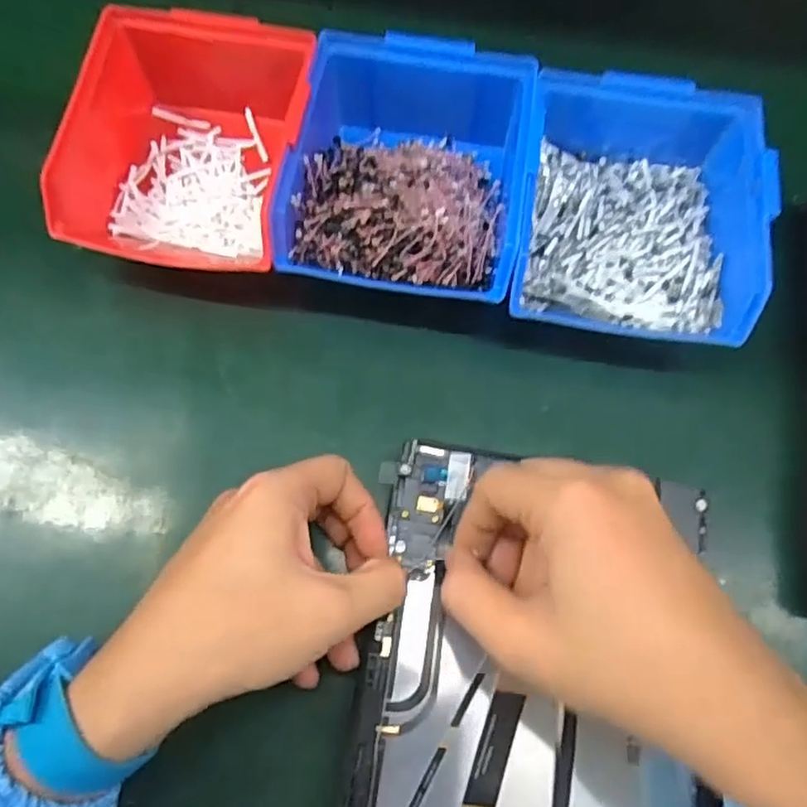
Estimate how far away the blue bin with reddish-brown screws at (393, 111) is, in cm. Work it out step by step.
Opposite edges: (416, 36), (384, 291)
Real size ~ 14.2 cm
Size in the image = sqrt((416 - 384)**2 + (291 - 36)**2) = 257 px
Focal length ~ 650 px
Distance from the camera = focal length * real size / size in the image = 650 * 14.2 / 257 = 35.9 cm
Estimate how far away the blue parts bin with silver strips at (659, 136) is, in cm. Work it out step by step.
Opposite edges: (670, 79), (636, 338)
Real size ~ 14.4 cm
Size in the image = sqrt((670 - 636)**2 + (338 - 79)**2) = 261 px
Distance from the camera = focal length * real size / size in the image = 650 * 14.4 / 261 = 35.9 cm
